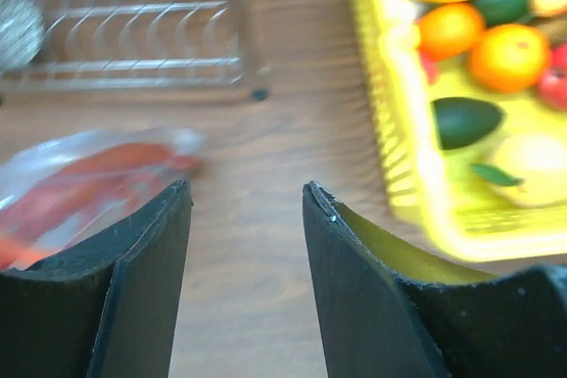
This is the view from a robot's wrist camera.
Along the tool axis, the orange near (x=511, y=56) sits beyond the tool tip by 25.8 centimeters.
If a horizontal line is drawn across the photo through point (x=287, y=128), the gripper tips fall below it.
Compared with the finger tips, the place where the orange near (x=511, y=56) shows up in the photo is higher.
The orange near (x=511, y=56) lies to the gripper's right.
